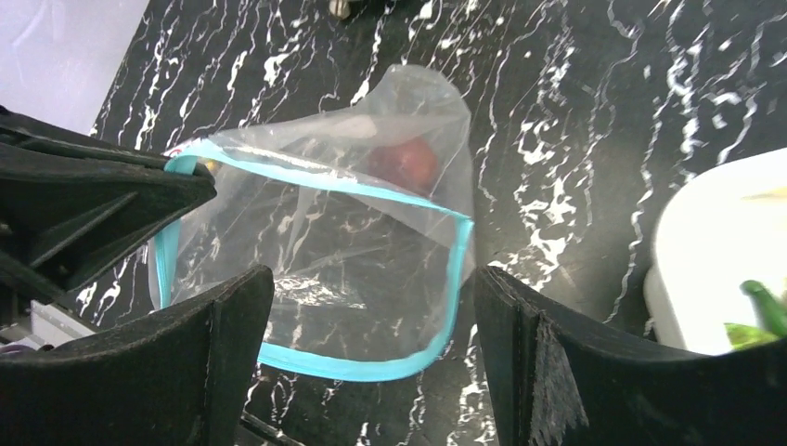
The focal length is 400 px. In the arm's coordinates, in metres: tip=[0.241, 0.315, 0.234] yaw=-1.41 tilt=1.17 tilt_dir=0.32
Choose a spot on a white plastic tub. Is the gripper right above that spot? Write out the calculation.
White plastic tub: at (730, 250)
Where the gripper would land: (465, 308)
Offset right in the image ≈ 0.194 m
Offset up in the image ≈ 0.033 m
Image right, in the arm's axes = (cos(yaw), sin(yaw)) = (cos(-1.41), sin(-1.41)) = (0.160, -0.987)
Image up, in the arm's axes = (-sin(yaw), cos(yaw)) = (0.987, 0.160)
Move = offset right * image right + offset up * image up = 0.194 * (0.160, -0.987) + 0.033 * (0.987, 0.160) = (0.064, -0.186) m
Target = tip + move = (0.241, 0.315) + (0.064, -0.186) = (0.305, 0.129) m
Distance to move = sqrt(0.064^2 + (-0.186)^2) = 0.197 m
Lined up (within 0.02 m)? 0.197 >= 0.02, so no
